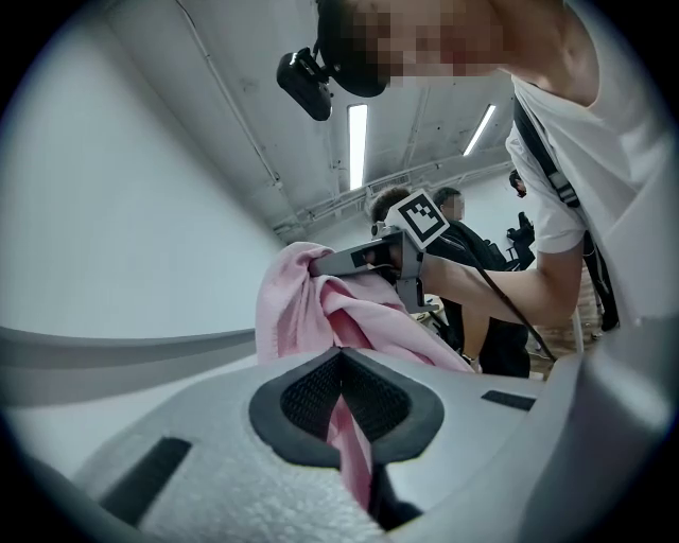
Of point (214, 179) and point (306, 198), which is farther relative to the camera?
point (306, 198)

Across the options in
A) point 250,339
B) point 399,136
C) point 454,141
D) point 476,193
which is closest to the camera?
point 250,339

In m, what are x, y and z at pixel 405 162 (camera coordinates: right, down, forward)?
(1.334, -2.144, 2.755)

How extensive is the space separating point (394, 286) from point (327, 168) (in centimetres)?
257.0

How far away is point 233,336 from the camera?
0.912 m

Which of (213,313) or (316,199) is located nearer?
(213,313)

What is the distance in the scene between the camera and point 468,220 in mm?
3270

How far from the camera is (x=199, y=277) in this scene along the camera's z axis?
67.1 cm

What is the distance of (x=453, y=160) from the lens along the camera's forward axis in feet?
10.215

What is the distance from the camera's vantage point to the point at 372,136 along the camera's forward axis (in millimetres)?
2025

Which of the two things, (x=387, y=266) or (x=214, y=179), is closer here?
(x=387, y=266)

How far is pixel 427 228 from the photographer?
0.613 ft

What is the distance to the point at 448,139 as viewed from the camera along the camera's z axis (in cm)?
253.2

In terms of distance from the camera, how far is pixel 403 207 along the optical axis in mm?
189

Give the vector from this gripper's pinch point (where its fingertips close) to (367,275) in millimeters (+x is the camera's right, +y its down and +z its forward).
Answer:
(29, -46, 96)

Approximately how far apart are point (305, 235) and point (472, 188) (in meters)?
4.711

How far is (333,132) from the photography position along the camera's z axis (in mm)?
1763

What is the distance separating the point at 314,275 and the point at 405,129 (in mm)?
3218

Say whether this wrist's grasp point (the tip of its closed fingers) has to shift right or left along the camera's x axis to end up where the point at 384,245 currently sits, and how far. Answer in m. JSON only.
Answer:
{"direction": "right", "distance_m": 0.049}

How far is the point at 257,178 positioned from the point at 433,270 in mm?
2180

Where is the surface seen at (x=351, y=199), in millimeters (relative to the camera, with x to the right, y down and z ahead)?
(239, -1343, 2956)

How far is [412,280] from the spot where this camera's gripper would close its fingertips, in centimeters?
13.1

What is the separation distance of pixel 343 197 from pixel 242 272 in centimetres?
241.3

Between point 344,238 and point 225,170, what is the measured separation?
2448 mm

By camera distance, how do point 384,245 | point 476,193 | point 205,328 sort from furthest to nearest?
point 476,193
point 205,328
point 384,245

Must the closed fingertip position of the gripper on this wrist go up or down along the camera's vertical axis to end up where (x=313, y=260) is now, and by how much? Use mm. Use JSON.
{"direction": "up", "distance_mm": 65}

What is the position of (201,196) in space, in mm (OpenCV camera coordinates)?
(-1011, -533, 906)
